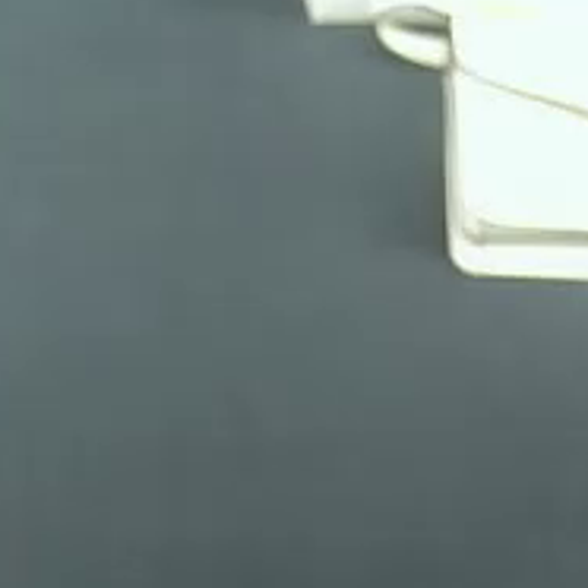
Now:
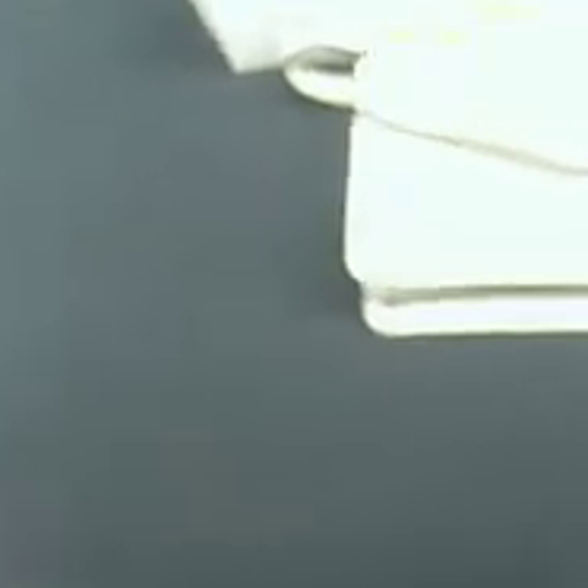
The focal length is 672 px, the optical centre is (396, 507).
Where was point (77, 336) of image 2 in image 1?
[145, 264]
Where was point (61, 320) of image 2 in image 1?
[127, 248]
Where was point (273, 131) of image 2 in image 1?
[356, 81]
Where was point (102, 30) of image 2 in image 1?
out of view
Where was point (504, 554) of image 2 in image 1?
[576, 482]
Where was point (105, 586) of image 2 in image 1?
[173, 515]
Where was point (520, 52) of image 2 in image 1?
out of view
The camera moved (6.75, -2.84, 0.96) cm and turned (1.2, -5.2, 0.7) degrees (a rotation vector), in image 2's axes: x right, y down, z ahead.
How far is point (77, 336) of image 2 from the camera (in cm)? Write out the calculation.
Same point in image 1: (145, 264)
Lens distortion: too large to triangulate
Estimated depth ≈ 32.5 cm
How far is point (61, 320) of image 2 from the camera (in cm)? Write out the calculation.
Same point in image 1: (127, 248)
Lens distortion: too large to triangulate
Estimated depth ≈ 32.7 cm
